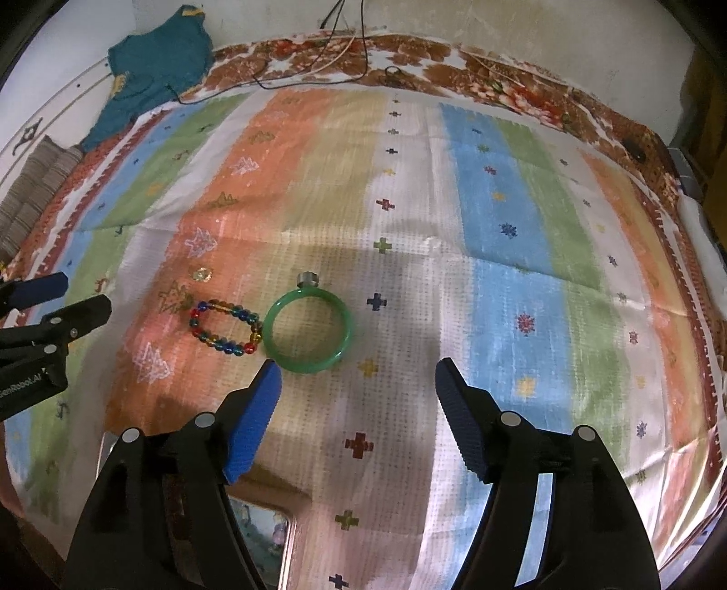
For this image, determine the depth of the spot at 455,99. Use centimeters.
45.0
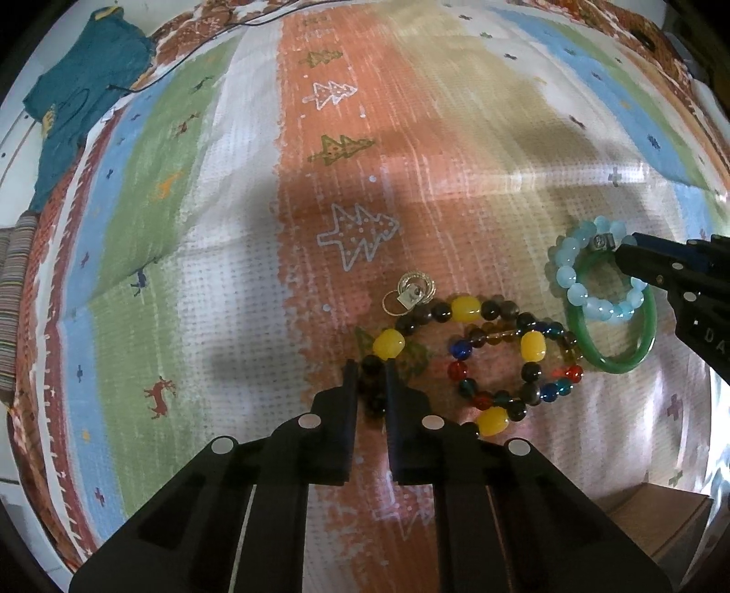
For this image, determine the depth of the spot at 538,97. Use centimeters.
15.5
